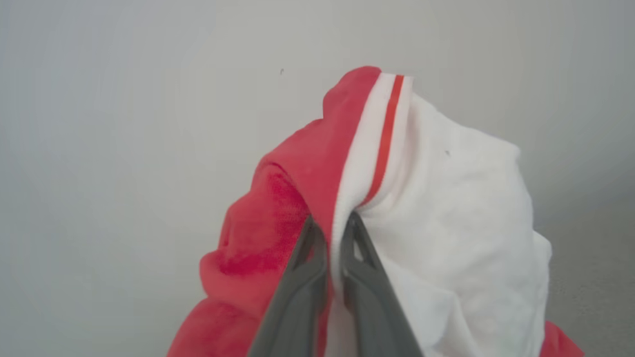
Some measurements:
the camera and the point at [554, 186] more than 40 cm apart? Yes.
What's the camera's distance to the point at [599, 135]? 57.8 cm.
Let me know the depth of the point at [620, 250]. 40.7 cm.
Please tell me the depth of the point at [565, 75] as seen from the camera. 49.1 cm.
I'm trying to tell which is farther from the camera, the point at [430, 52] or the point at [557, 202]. The point at [557, 202].
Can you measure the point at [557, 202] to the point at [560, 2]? 45.3 cm.
